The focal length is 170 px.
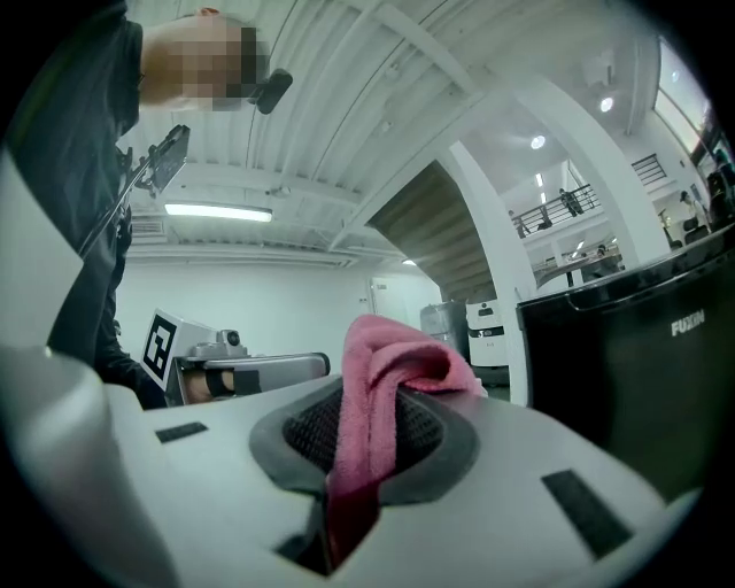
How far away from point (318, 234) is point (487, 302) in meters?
2.769

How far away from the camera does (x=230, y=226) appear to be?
222.9 centimetres

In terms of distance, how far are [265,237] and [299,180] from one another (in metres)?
1.425

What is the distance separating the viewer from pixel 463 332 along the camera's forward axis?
2.192m

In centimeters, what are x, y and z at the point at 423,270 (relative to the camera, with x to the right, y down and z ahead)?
(110.1, -36.4, 307.8)

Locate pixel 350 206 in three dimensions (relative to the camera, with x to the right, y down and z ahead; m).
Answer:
(-0.166, -1.098, 2.119)

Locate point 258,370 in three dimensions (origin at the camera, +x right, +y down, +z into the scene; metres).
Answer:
(-0.084, 0.065, 0.120)

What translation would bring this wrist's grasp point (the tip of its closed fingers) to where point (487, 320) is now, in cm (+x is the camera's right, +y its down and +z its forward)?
(138.5, 29.1, 155.8)

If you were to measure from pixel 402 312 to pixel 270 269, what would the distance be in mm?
3194

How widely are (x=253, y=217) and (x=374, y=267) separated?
2975 millimetres

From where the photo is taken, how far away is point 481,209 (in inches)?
44.71

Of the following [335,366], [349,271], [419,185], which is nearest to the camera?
[419,185]

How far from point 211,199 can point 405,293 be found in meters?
4.423

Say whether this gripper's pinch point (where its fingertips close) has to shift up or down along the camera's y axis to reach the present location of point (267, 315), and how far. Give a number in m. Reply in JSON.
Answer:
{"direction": "down", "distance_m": 0.374}

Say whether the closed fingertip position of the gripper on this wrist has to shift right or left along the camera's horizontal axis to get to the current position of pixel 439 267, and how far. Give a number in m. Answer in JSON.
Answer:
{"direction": "right", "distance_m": 1.333}

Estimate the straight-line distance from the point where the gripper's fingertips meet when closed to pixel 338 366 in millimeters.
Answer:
3355

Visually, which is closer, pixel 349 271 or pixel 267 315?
pixel 267 315

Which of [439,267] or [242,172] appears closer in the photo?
[242,172]

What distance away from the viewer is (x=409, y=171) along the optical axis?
1573 mm

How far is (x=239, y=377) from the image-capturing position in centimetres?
11.3

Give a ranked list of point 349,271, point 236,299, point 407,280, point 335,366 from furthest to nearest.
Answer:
point 407,280 > point 349,271 > point 335,366 > point 236,299

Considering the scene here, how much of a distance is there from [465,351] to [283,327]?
2863mm

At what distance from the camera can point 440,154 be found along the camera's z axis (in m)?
1.347

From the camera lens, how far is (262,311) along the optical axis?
2.664m

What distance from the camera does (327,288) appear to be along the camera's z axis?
11.212ft

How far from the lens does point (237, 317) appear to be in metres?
2.423

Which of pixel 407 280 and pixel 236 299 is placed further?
pixel 407 280
